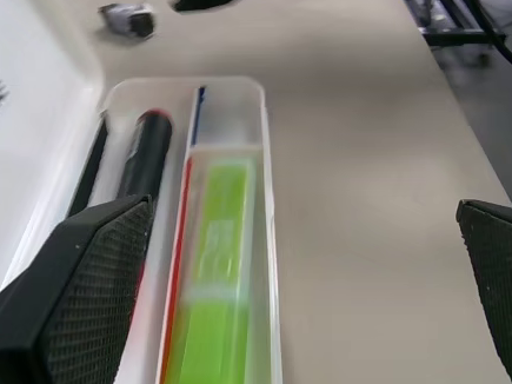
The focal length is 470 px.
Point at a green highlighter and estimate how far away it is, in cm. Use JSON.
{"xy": [208, 341], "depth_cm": 15.3}
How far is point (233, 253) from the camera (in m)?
0.180
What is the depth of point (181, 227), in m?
0.189
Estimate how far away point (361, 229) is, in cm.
21.0
